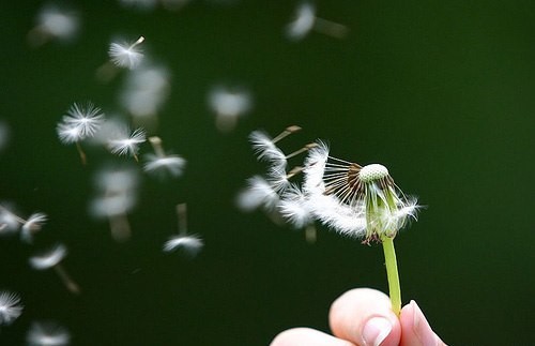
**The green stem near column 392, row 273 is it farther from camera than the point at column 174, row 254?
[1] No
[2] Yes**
1

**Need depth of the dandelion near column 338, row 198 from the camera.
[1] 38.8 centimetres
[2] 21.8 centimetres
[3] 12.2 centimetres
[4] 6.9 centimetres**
1

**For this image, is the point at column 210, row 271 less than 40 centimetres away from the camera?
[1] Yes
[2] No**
2

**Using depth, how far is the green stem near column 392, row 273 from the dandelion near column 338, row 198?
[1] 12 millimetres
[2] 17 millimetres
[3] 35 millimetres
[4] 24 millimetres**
3

